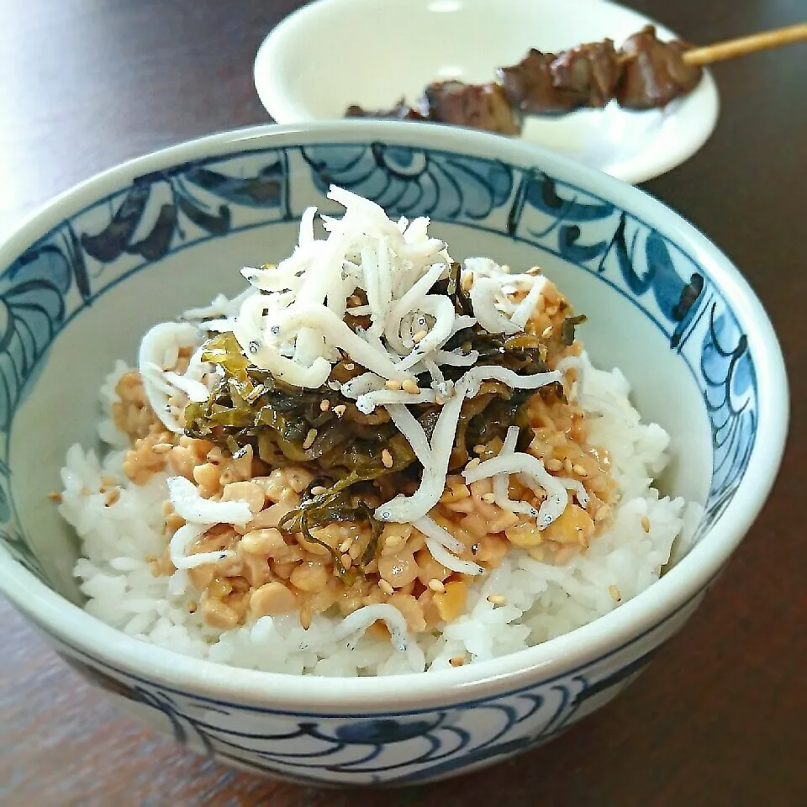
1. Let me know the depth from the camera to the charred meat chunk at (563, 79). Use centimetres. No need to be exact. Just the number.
34
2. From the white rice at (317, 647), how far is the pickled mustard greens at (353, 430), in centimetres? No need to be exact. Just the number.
3
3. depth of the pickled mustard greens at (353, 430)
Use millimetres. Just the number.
212
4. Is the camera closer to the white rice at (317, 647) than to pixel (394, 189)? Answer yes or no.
Yes
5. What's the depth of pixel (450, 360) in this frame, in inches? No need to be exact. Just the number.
8
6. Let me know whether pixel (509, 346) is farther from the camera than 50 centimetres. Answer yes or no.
No
